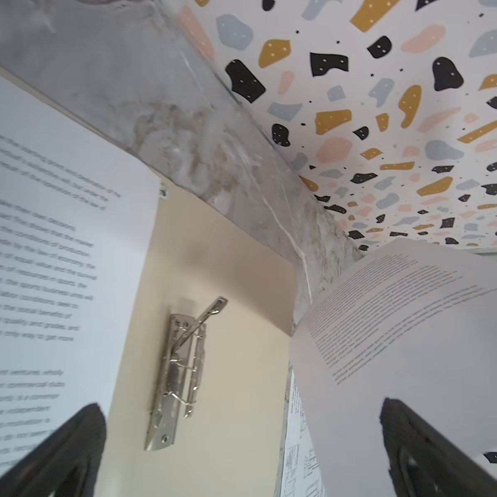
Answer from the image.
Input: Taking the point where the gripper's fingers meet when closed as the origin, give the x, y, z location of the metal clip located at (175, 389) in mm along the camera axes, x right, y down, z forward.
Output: (-56, 49, 135)
